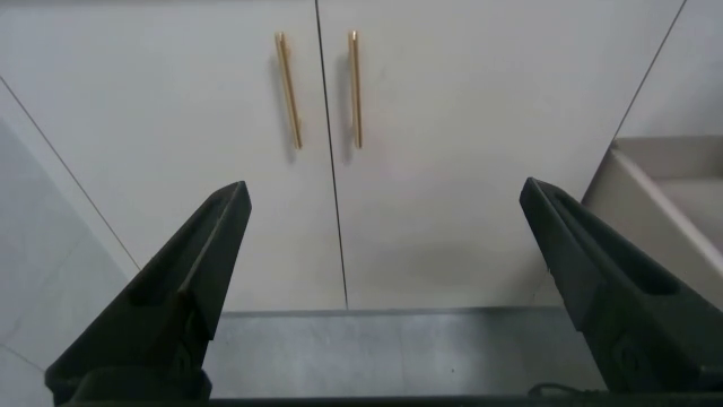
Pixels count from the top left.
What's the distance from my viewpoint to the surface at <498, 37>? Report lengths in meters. 0.408 meters
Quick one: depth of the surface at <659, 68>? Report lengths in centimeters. 43.9 centimeters
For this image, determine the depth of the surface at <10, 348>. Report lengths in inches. 19.1 inches
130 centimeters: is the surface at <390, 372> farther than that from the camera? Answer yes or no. no
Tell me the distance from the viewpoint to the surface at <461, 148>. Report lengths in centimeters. 51.1 centimeters
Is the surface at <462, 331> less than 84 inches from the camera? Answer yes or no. yes
